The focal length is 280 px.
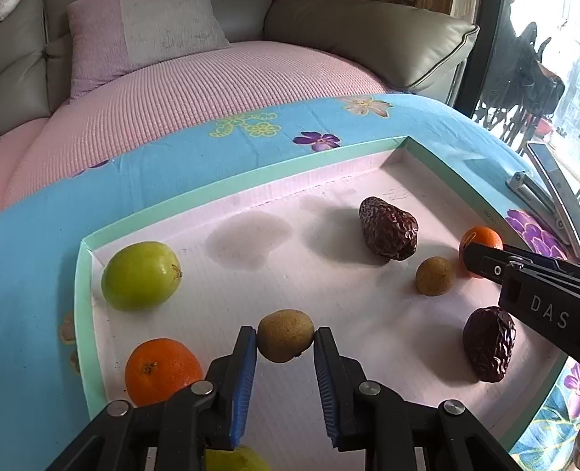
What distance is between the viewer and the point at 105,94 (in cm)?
42.2

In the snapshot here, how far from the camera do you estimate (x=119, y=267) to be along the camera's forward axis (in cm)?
13.4

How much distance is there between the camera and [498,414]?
0.11m

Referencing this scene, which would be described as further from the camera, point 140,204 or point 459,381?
point 140,204

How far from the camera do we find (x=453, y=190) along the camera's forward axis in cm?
22.0

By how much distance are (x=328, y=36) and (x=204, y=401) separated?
2.441 feet

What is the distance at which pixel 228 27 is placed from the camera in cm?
68.8

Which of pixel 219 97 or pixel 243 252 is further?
pixel 219 97

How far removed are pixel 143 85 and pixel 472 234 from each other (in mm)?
544

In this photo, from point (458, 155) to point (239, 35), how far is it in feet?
2.53

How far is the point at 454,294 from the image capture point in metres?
0.17

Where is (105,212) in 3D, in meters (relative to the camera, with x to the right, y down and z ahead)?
(-0.165, -0.024, 0.214)

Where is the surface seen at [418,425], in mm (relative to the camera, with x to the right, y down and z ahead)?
(38, 54, 62)

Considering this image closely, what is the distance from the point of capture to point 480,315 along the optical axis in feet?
0.43

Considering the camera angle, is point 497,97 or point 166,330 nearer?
point 166,330

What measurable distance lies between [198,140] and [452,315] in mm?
287

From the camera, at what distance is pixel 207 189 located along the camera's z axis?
189 mm

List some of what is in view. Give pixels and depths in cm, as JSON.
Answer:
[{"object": "shallow green-rimmed white tray", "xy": [87, 304], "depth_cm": 13.5}, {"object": "brown fuzzy kiwi", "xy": [284, 335], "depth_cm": 11.1}]
